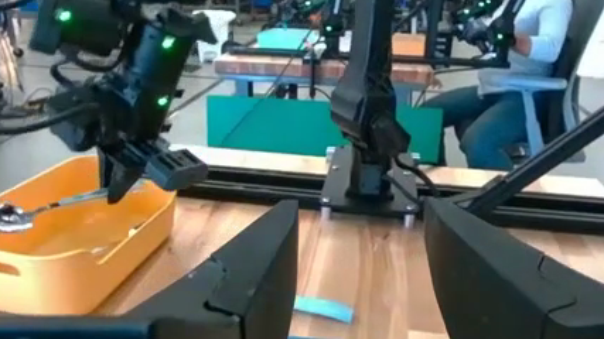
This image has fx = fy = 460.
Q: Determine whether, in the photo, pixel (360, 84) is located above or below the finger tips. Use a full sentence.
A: In the photo, pixel (360, 84) is above the finger tips.
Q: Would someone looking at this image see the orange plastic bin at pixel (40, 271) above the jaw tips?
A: No.
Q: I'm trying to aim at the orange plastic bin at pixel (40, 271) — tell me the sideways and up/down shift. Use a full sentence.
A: Aligning the claw with the orange plastic bin in the gripper frame takes 23.9 cm left and 16.8 cm down.
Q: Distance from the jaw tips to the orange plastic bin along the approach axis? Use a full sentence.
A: Looking down the gripper's axis, the fingertips are behind the orange plastic bin by 21.1 cm.
